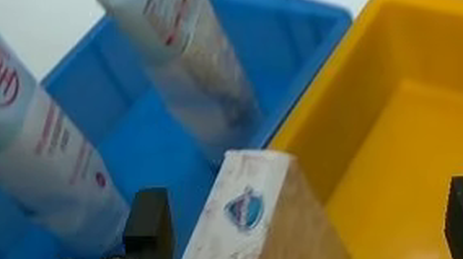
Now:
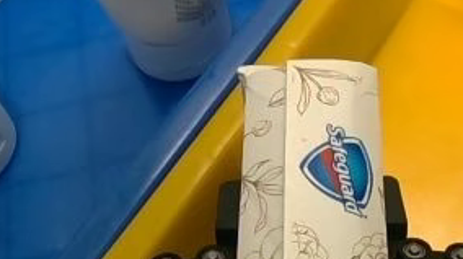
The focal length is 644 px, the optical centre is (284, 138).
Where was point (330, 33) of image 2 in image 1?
[316, 127]
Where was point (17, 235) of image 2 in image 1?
out of view
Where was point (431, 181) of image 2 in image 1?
[406, 216]
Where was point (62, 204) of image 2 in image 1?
hidden
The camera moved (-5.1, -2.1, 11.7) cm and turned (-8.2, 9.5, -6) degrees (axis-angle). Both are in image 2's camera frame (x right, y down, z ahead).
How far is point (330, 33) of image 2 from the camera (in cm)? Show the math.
Same point in image 1: (316, 127)
Lens distortion: small
Without the rotation = (316, 127) rotated by (8.2, -9.5, 6) degrees = (215, 31)
Parallax in x = 215 - 330 = -115 px
Pixels from centre = 215 - 284 = -69 px
Depth = (focal length * move right - pixels from centre * move ahead) / parallax = (644 * (-5.1) - (-69) * 11.7) / (-115) = (-3284.4 - (-807.3)) / (-115) = -2477.1 / (-115) = 21.5 cm
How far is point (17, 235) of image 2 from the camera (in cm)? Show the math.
Same point in image 1: out of view, so can't triangulate
Depth ~ 25.2 cm
